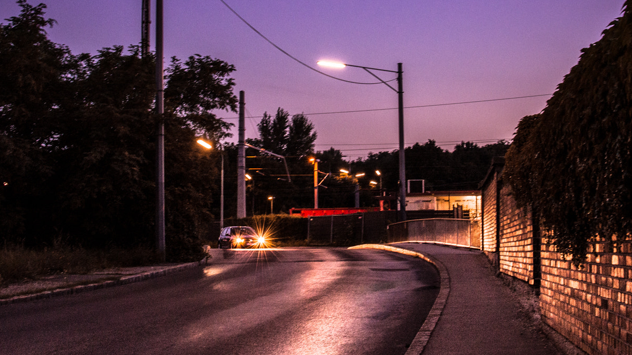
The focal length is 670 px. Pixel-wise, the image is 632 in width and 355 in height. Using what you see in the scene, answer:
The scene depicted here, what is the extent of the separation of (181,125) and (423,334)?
17.7 meters

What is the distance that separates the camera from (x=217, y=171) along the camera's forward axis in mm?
28323

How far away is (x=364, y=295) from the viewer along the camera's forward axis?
511 inches

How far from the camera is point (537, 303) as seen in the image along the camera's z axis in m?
9.22

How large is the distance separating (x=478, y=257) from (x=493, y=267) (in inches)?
167

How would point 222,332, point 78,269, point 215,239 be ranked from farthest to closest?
point 215,239
point 78,269
point 222,332

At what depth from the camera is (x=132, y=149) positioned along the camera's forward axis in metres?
22.5

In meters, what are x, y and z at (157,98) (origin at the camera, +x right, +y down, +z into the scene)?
(-5.15, -2.57, 21.82)

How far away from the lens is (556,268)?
24.0 feet

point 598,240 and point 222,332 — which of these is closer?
point 598,240

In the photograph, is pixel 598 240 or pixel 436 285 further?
pixel 436 285

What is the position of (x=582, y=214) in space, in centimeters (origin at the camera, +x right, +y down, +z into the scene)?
(217, 30, 539)

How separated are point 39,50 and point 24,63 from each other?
113 cm

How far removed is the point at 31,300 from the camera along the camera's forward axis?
42.2ft

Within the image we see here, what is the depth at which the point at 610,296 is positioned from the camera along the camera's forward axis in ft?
16.7

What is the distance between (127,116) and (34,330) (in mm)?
13351

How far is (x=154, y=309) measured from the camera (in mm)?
11344

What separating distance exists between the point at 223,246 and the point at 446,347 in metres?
39.3

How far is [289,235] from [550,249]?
47.2m

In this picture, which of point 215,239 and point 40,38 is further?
point 215,239

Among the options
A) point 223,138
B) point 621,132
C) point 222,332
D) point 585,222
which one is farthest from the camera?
point 223,138

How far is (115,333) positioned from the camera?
9.04 meters

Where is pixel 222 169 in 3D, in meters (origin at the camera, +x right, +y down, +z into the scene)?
(-6.98, -0.61, 50.20)
